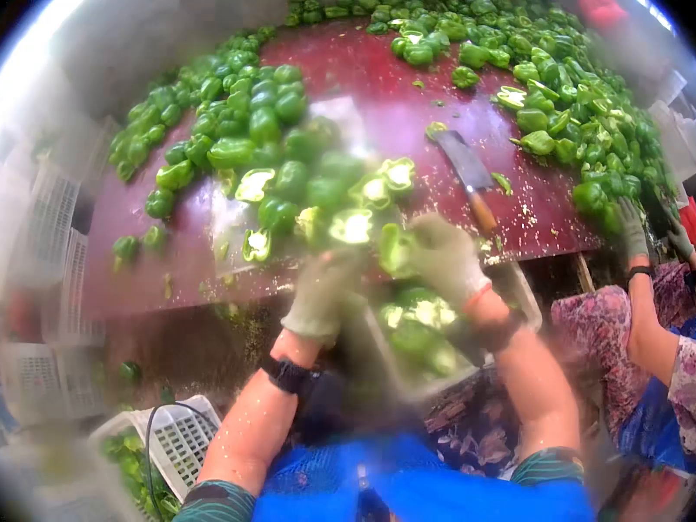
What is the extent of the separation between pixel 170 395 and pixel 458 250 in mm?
1039

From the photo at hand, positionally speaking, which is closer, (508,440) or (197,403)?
(508,440)

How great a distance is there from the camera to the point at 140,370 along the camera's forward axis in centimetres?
74.2

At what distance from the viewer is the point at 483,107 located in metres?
0.58

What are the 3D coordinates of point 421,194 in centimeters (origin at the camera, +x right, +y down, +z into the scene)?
(14.5, -13.4, 51.1)

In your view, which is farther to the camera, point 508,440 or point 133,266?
point 133,266

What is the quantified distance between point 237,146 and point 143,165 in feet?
1.40

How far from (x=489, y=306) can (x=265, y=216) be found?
0.40 meters

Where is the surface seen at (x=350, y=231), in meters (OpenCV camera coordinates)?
(0.005, -0.054, 0.485)

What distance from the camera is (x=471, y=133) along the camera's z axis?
0.56 m

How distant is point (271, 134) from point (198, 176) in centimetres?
23.0

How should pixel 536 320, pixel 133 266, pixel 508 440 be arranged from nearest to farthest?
pixel 508 440 < pixel 536 320 < pixel 133 266

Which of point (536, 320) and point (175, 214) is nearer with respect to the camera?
point (536, 320)

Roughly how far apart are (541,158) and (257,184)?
68.6 centimetres

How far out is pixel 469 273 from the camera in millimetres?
275

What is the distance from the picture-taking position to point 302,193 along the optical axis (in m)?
0.51

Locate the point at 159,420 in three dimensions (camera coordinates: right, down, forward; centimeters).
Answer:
(-40.7, 33.4, 39.0)

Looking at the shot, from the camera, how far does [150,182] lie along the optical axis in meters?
0.66

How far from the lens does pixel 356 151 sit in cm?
55.4

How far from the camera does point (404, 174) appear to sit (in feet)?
1.66

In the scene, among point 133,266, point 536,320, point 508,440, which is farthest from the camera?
point 133,266

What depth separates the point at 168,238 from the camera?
56.9 cm

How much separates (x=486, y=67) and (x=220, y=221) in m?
0.93
